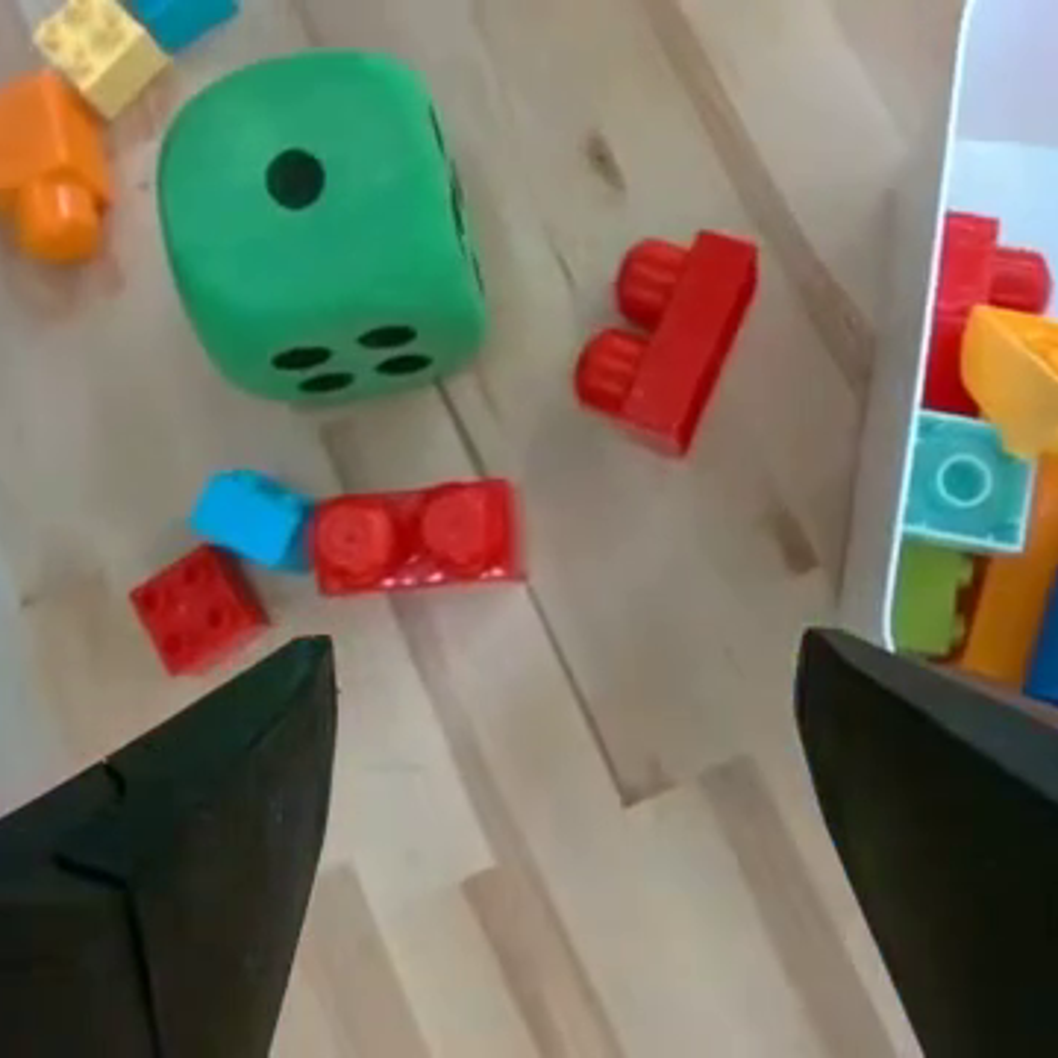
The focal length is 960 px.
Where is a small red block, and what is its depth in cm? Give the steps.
Pixel: (198, 606)
Opposite edges: (150, 638), (246, 582)
Apparent span = √((246 − 150)² + (638 − 582)²) = 111 px
True span ≈ 3.6 cm
Depth = focal length × true span ÷ apparent span = 960 × 3.6 ÷ 111 = 31.1 cm
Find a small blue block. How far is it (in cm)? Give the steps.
Pixel: (248, 515)
Opposite edges: (202, 491), (304, 542)
Apparent span = √((304 − 202)² + (542 − 491)²) = 114 px
True span ≈ 3.6 cm
Depth = focal length × true span ÷ apparent span = 960 × 3.6 ÷ 114 = 30.3 cm
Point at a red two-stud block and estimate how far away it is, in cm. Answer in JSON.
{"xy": [415, 542], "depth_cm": 28.6}
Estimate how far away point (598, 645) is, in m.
0.306
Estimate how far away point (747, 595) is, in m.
0.302
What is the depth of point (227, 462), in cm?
33.0
